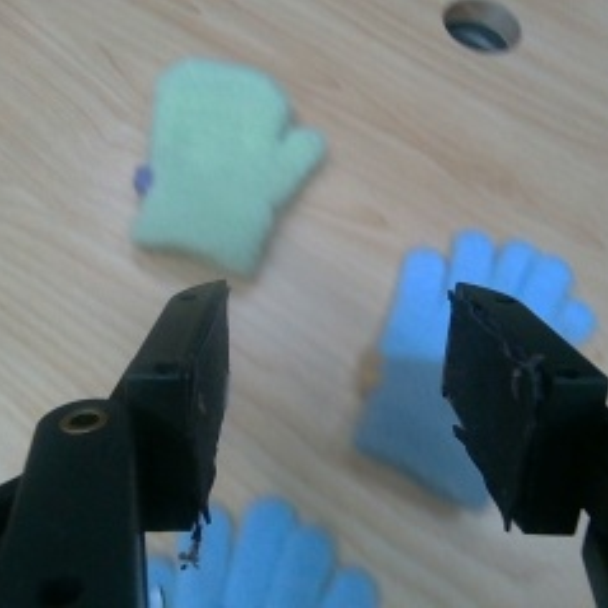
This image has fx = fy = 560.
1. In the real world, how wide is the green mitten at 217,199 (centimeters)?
7.5 centimeters
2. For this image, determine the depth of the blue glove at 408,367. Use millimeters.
232 millimeters
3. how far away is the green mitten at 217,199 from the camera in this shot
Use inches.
9.7 inches
